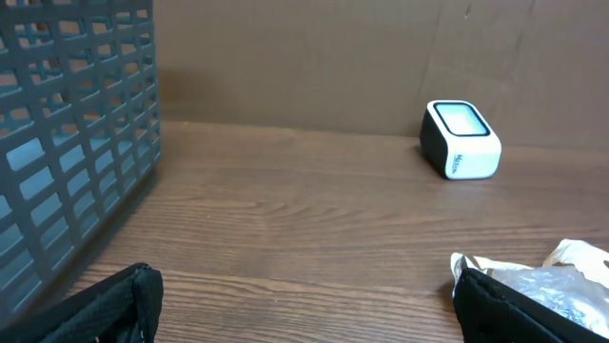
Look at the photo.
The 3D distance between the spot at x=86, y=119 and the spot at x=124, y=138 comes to 1.8 inches.
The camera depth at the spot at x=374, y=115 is 23.9 inches.
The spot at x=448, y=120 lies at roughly 19.1 inches from the camera.
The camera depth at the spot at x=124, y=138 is 12.2 inches.
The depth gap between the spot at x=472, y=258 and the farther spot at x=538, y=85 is 9.3 inches.
